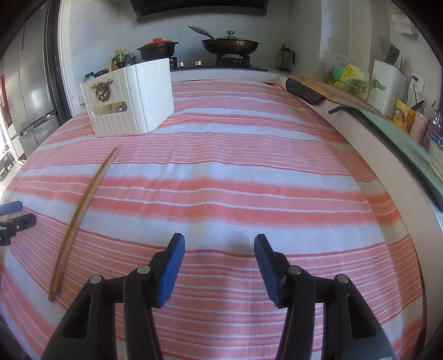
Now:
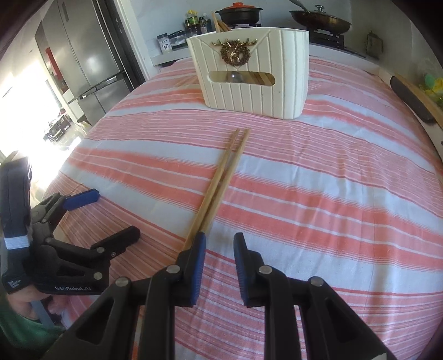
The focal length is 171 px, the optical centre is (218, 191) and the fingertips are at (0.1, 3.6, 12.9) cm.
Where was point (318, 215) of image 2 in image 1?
[133, 191]
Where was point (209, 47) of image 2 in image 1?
[90, 89]
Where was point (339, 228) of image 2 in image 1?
[150, 198]
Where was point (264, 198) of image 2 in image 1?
[103, 188]
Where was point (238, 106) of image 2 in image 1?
[111, 132]
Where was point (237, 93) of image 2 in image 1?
[109, 122]
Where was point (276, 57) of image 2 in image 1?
[125, 89]
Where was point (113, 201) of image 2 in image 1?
[29, 208]
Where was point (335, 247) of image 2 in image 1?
[144, 212]
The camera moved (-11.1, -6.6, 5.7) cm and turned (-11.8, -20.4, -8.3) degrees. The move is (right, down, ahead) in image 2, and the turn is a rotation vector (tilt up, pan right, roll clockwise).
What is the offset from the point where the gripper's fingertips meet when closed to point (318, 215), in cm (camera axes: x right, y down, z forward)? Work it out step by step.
Same point in image 1: (133, 191)
Lens distortion: too large to triangulate
Depth ≈ 12.9 cm
Right of the camera ≈ 8.7 cm
Down from the camera ≈ 2.1 cm
From the fingertips = (right, down, depth) - fingertips = (8.7, 2.1, 12.9) - (0.1, 3.6, 12.9) = (8.6, -1.5, 0.0) cm
Is that point where the fingertips would close? no
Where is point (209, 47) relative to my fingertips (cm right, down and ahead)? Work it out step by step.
Same point in image 1: (90, 89)
Lens distortion: too large to triangulate
Depth ≈ 15.9 cm
Right of the camera ≈ -1.1 cm
Down from the camera ≈ -18.4 cm
From the fingertips = (right, down, depth) - fingertips = (-1.1, -18.4, 15.9) - (0.1, 3.6, 12.9) = (-1.2, -22.0, 3.0) cm
Is that point where the fingertips would close? no
